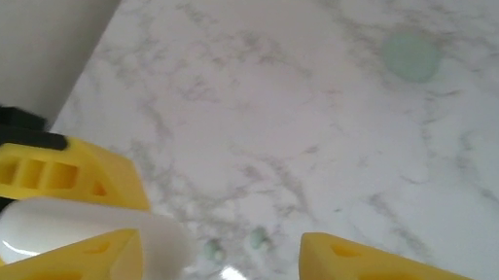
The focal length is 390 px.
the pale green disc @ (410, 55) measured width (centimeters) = 6
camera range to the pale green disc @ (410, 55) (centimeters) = 41
